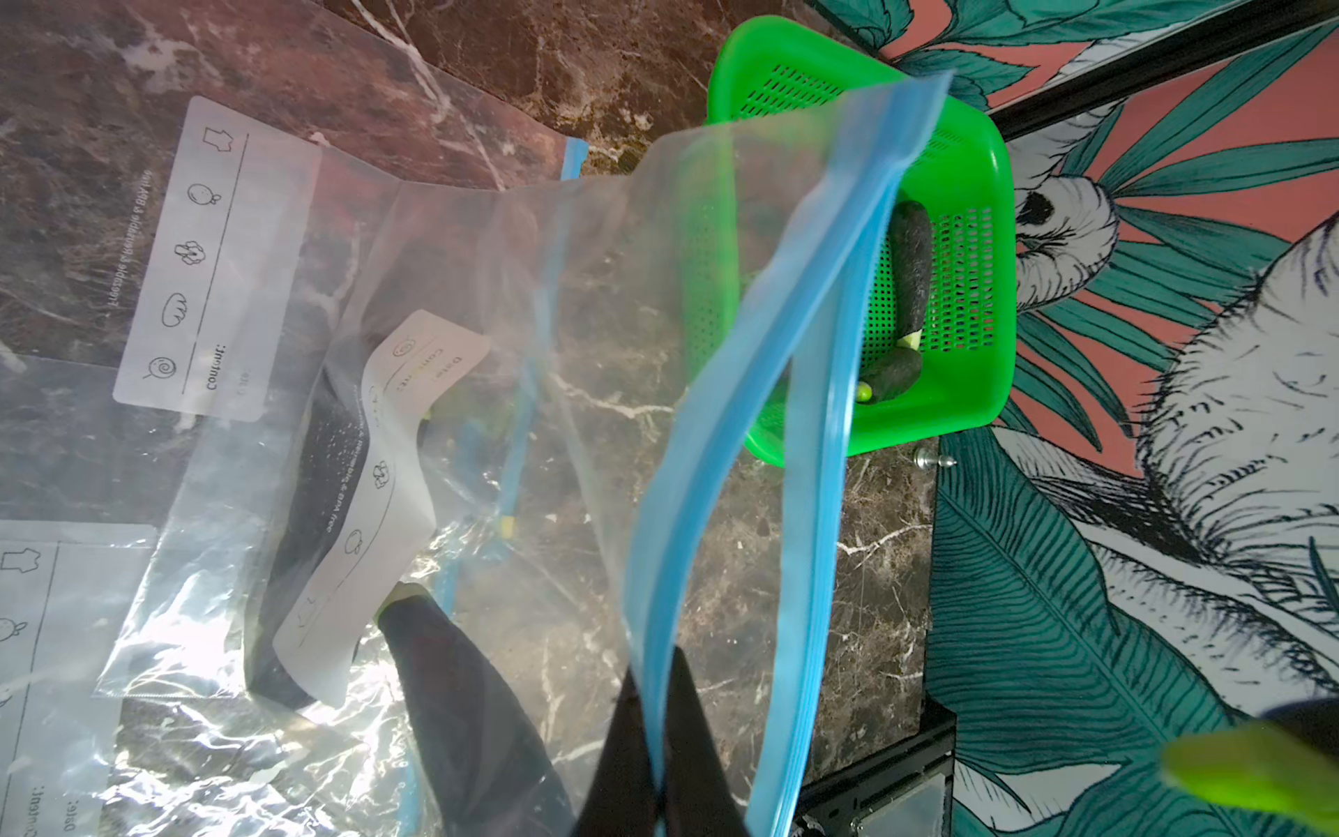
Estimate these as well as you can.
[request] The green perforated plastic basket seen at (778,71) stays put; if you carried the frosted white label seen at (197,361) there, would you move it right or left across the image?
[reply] right
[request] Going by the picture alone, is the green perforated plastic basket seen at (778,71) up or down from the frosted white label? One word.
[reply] up
